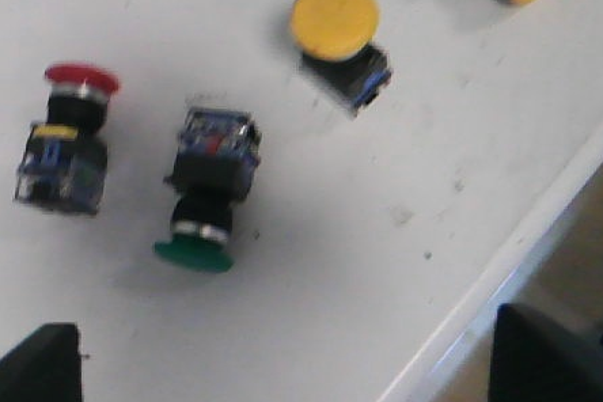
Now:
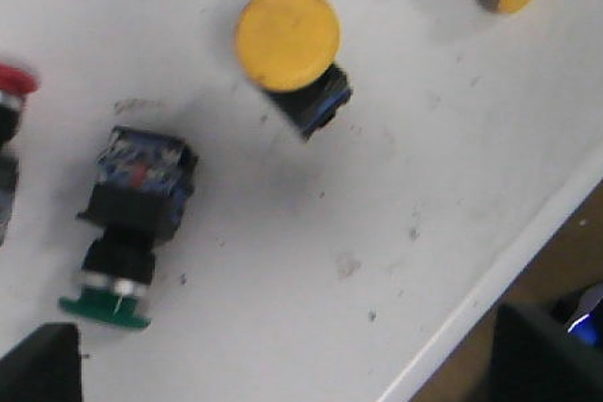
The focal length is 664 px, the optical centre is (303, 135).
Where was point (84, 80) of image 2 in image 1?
[162, 78]
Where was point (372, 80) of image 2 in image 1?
[411, 63]
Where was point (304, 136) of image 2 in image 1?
[354, 111]
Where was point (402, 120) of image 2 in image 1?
[439, 94]
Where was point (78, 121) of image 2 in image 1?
[157, 112]
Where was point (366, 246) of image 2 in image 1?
[414, 203]
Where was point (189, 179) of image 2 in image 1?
[256, 152]
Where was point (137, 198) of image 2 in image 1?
[214, 164]
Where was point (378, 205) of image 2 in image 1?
[422, 167]
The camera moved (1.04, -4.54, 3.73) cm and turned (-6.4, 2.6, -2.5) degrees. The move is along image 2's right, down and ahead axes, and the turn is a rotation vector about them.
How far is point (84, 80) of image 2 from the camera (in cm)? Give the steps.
In image 1: (162, 78)
Lens distortion: small
Without the rotation = (162, 78) rotated by (6.4, -2.6, 2.5) degrees = (132, -6)
Disparity in y = -6 - 80 = -86 px
Pixels from centre = -6 - 135 = -141 px
Depth = (focal length * move down - pixels from centre * move ahead) / disparity = (664 * (-4.54) - (-141) * 3.73) / (-86) = (-3014.56 - (-525.93)) / (-86) = -2488.63 / (-86) = 28.9 cm
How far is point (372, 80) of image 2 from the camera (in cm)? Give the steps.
In image 1: (411, 63)
Lens distortion: small
Without the rotation = (411, 63) rotated by (6.4, -2.6, 2.5) degrees = (387, -8)
Disparity in y = -8 - 80 = -88 px
Pixels from centre = -8 - 135 = -143 px
Depth = (focal length * move down - pixels from centre * move ahead) / disparity = (664 * (-4.54) - (-143) * 3.73) / (-88) = (-3014.56 - (-533.39)) / (-88) = -2481.17 / (-88) = 28.2 cm
